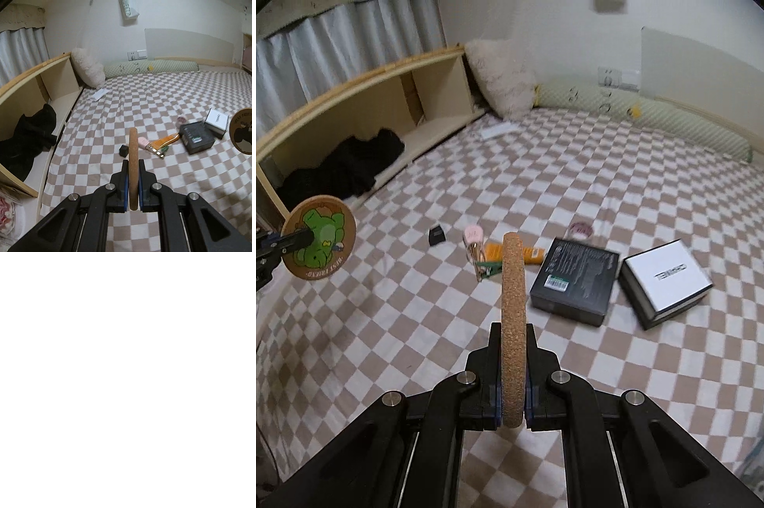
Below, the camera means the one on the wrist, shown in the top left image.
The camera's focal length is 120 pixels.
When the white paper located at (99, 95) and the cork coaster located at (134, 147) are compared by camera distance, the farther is the white paper.
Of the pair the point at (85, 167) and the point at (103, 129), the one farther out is the point at (103, 129).
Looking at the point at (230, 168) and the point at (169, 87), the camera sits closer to the point at (230, 168).
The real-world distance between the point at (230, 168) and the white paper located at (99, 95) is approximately 72.4cm.
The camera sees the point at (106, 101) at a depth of 62.8cm.
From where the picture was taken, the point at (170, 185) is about 27.4cm away.
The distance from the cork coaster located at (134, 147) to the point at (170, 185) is 24.9cm.
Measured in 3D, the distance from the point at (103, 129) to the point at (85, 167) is 16.9cm.
